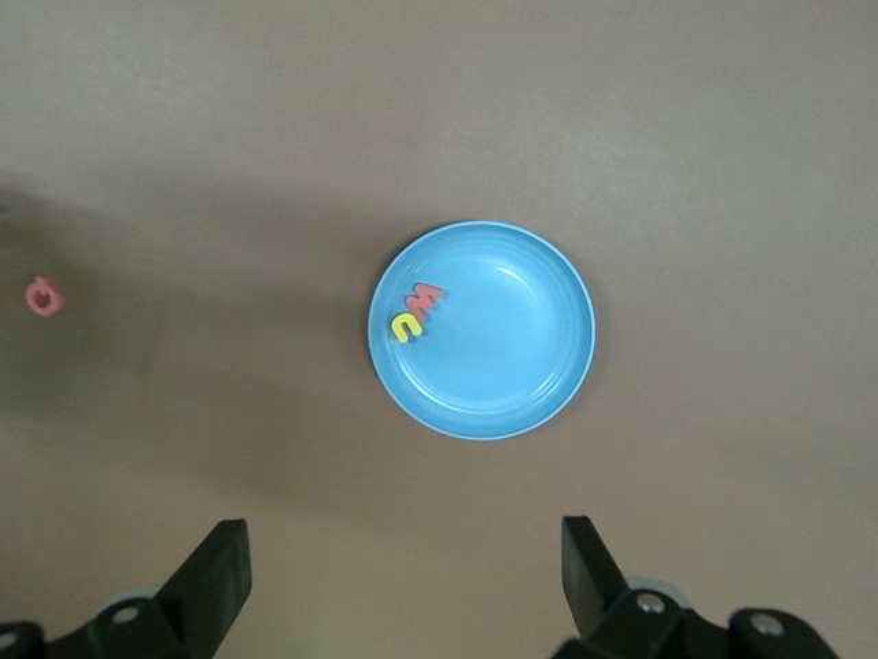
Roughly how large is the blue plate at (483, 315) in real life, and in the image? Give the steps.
Actual span ≈ 19.8 cm
Opposite edges: (374, 294), (589, 366)
Apparent span = √((589 - 374)² + (366 - 294)²) = 227 px
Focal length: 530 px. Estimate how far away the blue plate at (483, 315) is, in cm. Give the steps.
Distance = focal length · actual span / apparent span = 530 · 19.8 / 227 = 46.2 cm
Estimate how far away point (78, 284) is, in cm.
51.3
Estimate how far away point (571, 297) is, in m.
0.458
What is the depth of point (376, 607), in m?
0.571
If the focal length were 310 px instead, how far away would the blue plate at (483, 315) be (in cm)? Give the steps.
Distance = focal length · actual span / apparent span = 310 · 19.8 / 227 = 27.0 cm
